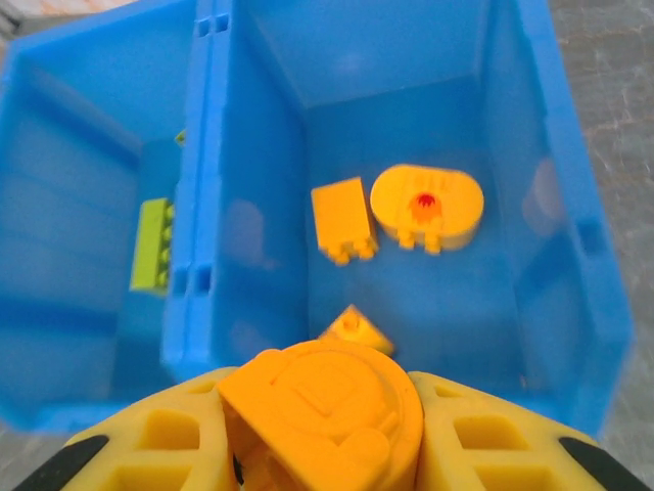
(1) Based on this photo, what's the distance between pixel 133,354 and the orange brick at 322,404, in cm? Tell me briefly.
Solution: Roughly 26.7 cm.
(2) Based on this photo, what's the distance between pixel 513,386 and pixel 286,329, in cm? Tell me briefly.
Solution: Roughly 12.8 cm.
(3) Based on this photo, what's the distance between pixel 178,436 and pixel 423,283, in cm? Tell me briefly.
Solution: Roughly 19.5 cm.
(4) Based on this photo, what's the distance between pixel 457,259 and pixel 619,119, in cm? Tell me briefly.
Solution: Roughly 13.4 cm.
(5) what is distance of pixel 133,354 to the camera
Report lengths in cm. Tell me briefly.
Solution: About 28.9 cm from the camera.
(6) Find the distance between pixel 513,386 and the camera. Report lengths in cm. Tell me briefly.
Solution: I'd say 21.5 cm.
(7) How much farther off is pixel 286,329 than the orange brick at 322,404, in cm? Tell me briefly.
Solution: Estimated 15.4 cm.
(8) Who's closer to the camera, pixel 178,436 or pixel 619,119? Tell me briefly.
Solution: Closer: pixel 178,436
